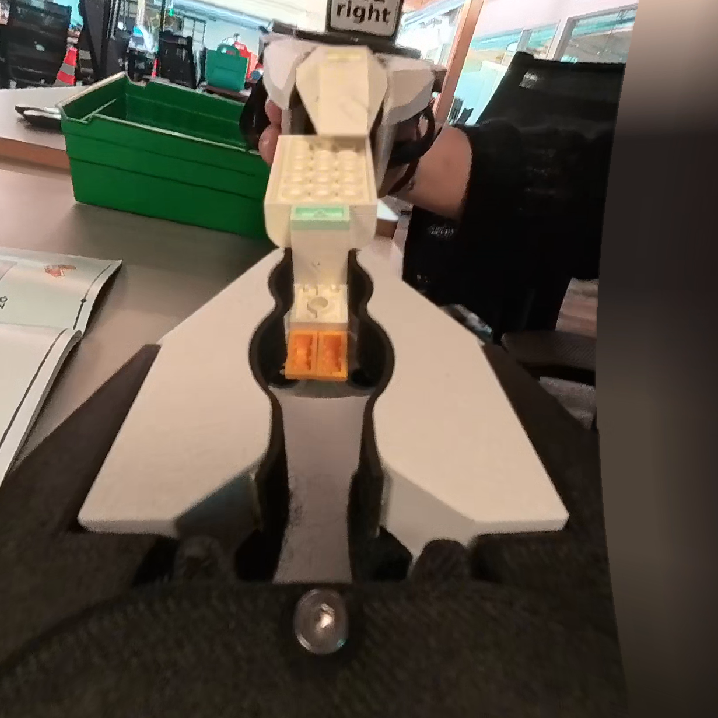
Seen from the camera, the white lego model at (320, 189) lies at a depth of 0.13 m.
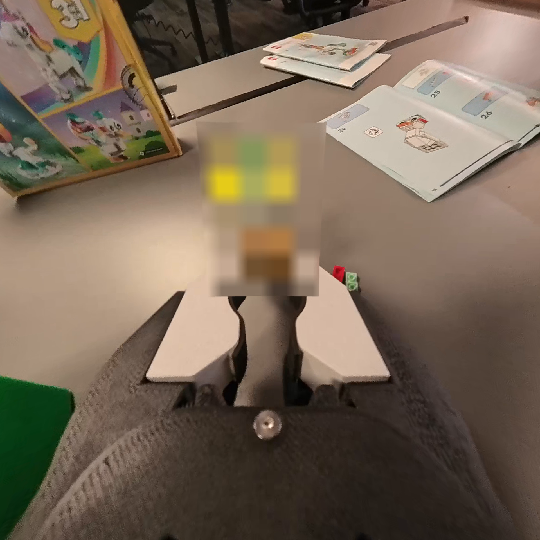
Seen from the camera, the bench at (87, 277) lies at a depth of 0.20 m.
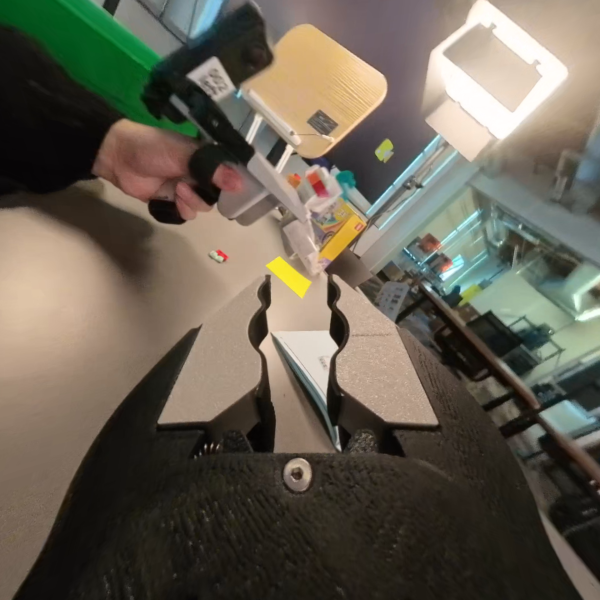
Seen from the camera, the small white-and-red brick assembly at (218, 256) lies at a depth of 0.31 m.
